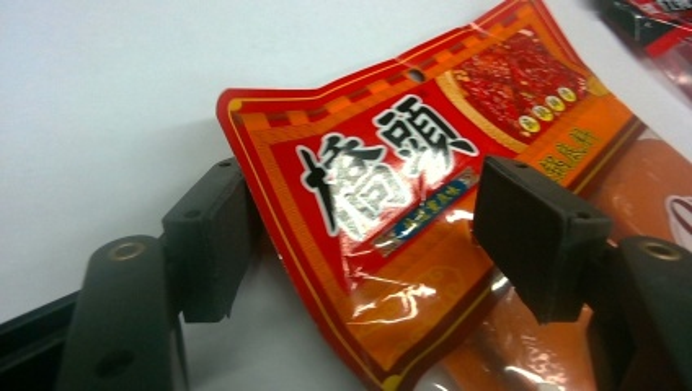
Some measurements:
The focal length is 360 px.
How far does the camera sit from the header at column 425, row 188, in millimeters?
Maybe 116 mm.

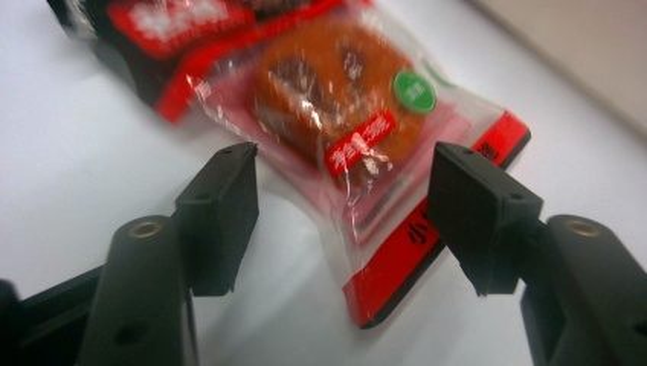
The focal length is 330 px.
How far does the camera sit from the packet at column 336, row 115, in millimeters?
Maybe 101 mm.

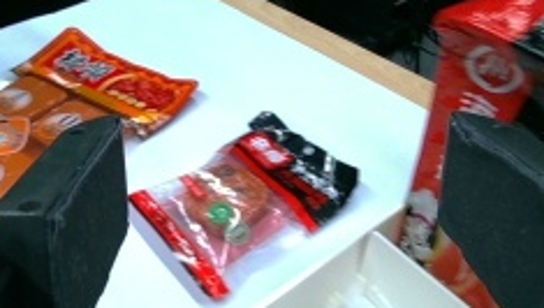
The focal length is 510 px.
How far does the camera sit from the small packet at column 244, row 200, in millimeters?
Maybe 373 mm.

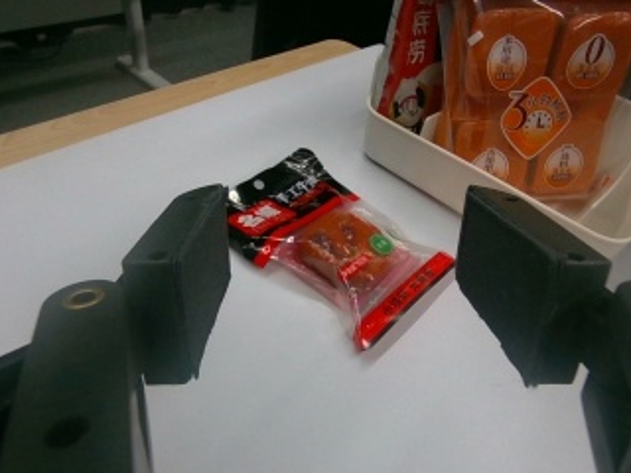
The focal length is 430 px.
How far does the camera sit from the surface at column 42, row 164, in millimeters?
Maybe 326 mm.

